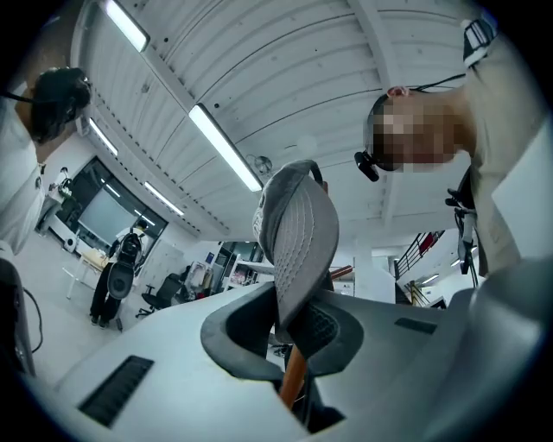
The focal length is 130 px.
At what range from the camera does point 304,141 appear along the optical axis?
1075 mm

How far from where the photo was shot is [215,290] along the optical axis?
5.115m

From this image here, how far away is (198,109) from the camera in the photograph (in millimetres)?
877

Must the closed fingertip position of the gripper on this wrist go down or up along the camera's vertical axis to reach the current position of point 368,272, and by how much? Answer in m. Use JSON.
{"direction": "down", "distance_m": 0.719}

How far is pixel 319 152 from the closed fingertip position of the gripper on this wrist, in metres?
1.635

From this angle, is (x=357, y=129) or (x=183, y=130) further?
(x=183, y=130)

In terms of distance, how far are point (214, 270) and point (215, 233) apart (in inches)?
83.74

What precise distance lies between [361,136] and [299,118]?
0.699 m

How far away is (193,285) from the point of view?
4.063 meters

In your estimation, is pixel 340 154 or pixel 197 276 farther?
pixel 197 276

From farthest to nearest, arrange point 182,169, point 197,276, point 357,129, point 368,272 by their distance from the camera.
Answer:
1. point 197,276
2. point 182,169
3. point 368,272
4. point 357,129

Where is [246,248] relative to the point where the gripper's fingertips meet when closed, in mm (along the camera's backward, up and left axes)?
(-6938, -1522, 1620)

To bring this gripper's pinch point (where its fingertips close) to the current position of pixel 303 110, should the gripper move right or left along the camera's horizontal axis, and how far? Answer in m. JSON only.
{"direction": "right", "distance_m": 0.274}

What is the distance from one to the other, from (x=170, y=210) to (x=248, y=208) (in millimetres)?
3099

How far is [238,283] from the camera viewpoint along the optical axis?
2.073m

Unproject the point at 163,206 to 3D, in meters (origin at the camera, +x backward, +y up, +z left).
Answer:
(-3.620, 0.448, 3.799)

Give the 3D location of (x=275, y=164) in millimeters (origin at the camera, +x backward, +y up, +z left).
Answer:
(-1682, 752, 7)

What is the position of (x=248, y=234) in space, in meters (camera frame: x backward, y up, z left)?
(-3.708, -0.420, 0.790)

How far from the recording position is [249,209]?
2683 millimetres

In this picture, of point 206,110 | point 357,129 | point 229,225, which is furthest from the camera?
point 229,225

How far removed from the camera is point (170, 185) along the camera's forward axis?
2.451 m

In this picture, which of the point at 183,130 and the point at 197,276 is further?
the point at 197,276

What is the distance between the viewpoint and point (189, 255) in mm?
4305

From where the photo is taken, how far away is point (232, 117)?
1248 millimetres

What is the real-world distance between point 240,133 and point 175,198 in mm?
2777

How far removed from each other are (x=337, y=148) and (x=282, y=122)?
27.22 inches

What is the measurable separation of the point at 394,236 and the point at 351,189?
6.181 feet
